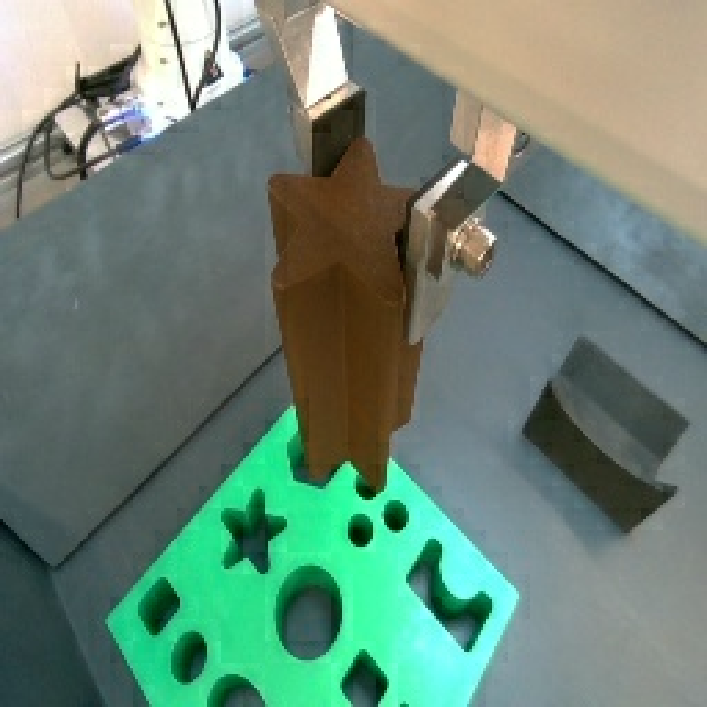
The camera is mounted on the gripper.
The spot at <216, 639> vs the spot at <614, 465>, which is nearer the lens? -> spot at <216, 639>
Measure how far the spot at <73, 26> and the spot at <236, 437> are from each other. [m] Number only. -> 0.628
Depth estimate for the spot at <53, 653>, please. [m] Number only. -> 0.335
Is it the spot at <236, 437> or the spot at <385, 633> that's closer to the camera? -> spot at <385, 633>
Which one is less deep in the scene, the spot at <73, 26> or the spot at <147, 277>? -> spot at <147, 277>
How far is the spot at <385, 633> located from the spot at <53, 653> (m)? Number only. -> 0.259
